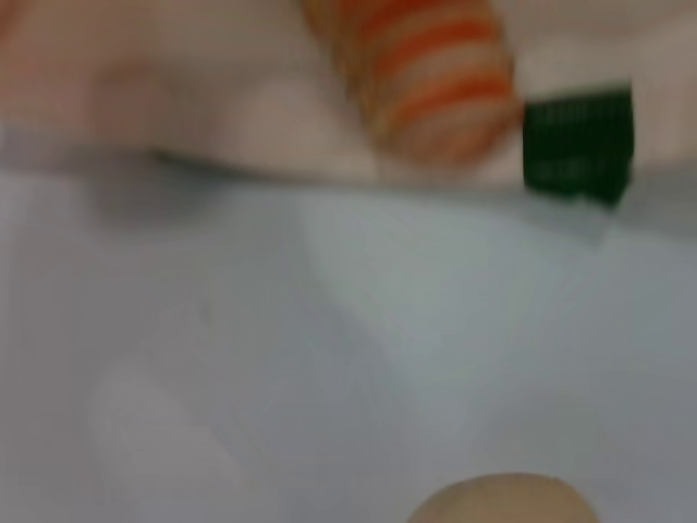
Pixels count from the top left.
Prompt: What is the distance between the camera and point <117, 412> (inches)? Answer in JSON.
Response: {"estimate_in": 9.2}

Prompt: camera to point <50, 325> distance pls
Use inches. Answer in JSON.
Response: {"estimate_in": 9.6}

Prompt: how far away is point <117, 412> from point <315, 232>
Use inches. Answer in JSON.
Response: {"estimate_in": 3.8}

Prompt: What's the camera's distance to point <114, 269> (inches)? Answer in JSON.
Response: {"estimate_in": 9.9}

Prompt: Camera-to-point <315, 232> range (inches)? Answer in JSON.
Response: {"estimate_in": 10.1}

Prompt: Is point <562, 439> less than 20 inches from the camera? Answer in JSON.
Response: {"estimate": true}

